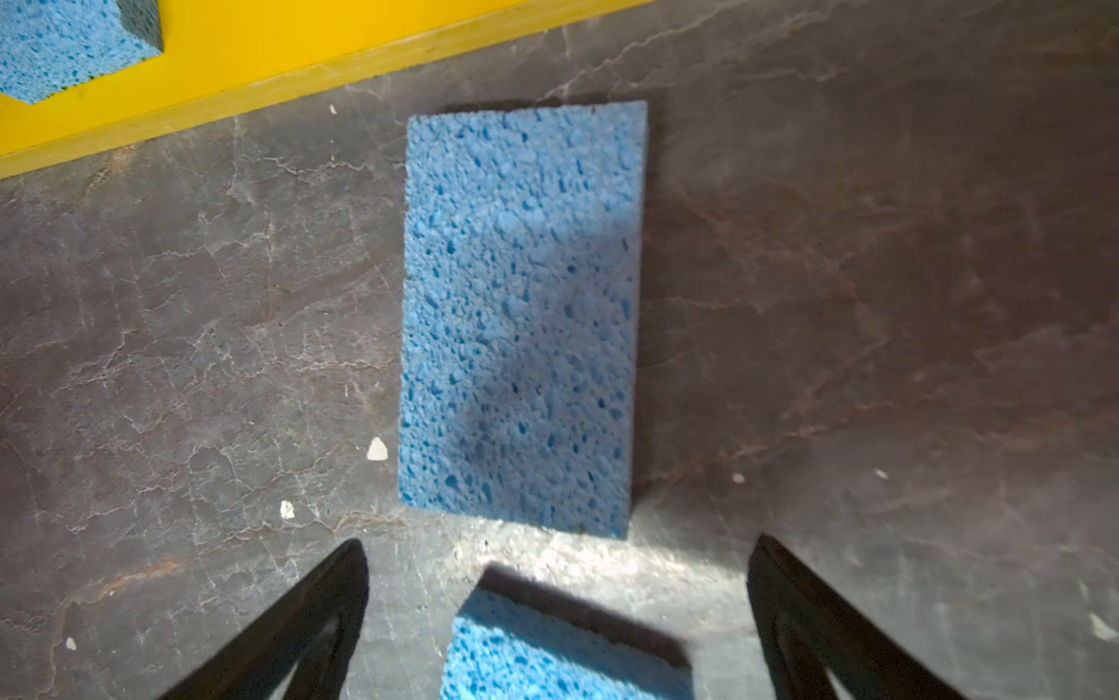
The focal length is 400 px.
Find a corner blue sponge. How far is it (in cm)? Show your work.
Location: (522, 224)
Endpoints: (403, 311), (636, 319)
Size in the image = sqrt((636 - 403)^2 + (319 - 311)^2) = 233 px
True size ≈ 7.4 cm
Depth = focal length * true size / size in the image = 400 * 7.4 / 233 = 12.7 cm
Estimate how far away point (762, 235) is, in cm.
11.8
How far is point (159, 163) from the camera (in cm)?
16.8
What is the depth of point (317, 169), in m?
0.15
